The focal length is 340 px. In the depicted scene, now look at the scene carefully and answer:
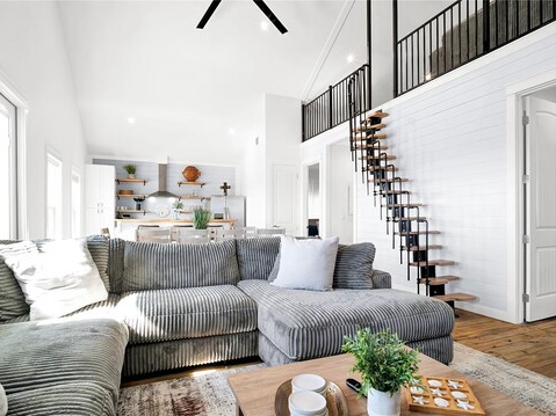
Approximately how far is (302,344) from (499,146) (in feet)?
10.0

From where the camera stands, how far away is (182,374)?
92.7 inches

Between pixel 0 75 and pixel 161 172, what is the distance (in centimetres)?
610

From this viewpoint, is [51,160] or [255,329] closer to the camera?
[255,329]

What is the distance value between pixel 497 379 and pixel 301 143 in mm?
5850

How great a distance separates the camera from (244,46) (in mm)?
5881

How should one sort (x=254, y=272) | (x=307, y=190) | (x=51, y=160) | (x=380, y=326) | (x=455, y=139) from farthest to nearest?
(x=307, y=190), (x=51, y=160), (x=455, y=139), (x=254, y=272), (x=380, y=326)

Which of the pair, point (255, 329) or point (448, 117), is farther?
point (448, 117)

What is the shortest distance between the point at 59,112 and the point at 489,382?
19.9 ft

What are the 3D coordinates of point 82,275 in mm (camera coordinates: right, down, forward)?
(-1327, 458, 2363)

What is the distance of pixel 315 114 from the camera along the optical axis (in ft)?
23.4

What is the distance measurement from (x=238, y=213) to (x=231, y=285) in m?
6.63

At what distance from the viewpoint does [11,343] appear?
1635 mm

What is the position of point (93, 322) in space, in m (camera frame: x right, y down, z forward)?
(-1.04, 0.65, 1.96)

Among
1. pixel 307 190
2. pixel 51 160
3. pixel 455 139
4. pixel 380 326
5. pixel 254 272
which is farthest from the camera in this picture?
pixel 307 190

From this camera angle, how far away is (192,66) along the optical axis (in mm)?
6197

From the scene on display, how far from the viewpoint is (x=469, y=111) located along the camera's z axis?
3845 millimetres

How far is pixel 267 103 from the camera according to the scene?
708cm

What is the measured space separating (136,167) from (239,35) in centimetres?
479

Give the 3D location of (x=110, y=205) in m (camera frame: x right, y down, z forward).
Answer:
(-3.86, -0.06, 8.02)

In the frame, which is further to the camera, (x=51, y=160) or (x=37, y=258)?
(x=51, y=160)

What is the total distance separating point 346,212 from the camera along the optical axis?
22.6 feet

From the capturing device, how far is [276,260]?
3159 mm
